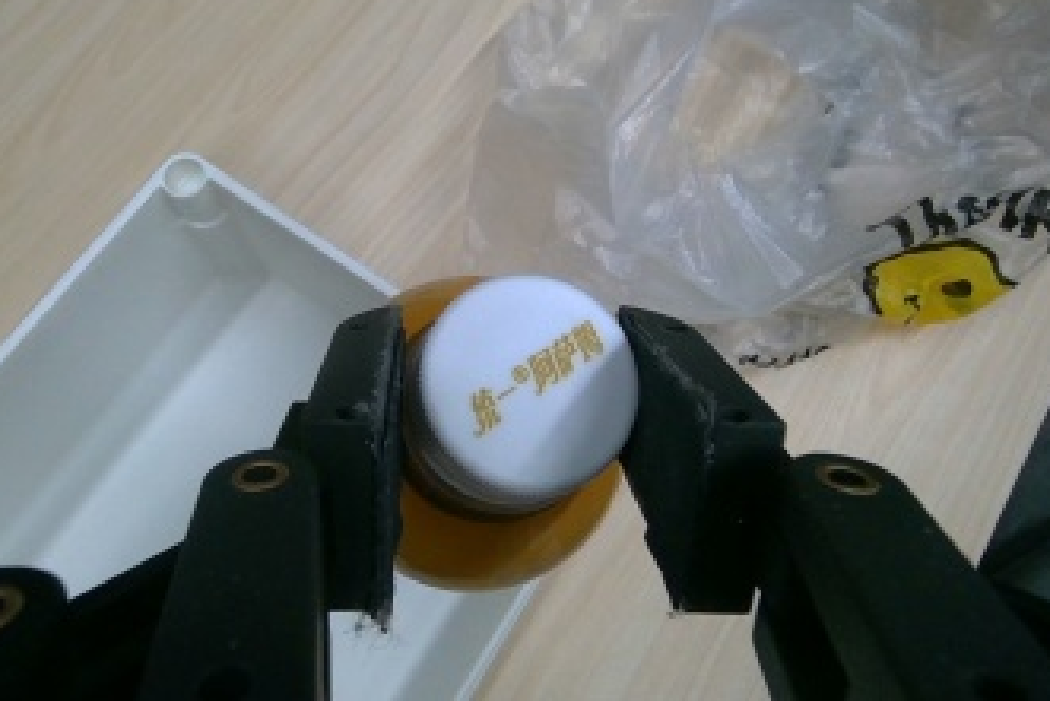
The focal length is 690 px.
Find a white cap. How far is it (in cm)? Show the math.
Location: (521, 391)
Endpoints: (523, 277), (523, 509)
Size in the image = 509 - 277 = 232 px
True size: about 3.0 cm
Distance from the camera = focal length * true size / size in the image = 690 * 3.0 / 232 = 8.9 cm
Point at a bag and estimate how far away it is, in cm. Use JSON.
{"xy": [794, 157], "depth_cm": 29.4}
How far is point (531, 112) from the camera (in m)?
0.29
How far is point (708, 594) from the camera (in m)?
0.08
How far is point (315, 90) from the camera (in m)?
0.37
